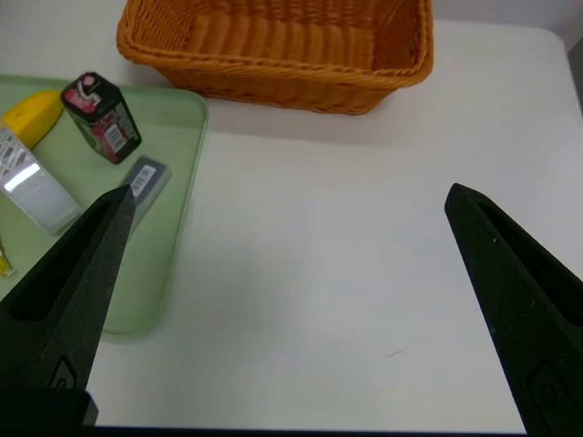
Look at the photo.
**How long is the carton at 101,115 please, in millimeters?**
about 84 millimeters

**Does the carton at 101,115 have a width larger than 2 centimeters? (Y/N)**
Y

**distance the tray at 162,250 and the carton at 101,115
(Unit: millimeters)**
about 132 millimeters

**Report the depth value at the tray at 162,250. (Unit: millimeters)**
about 376 millimeters

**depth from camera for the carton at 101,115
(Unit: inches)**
about 14 inches

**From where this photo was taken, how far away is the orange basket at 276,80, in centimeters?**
about 39 centimeters

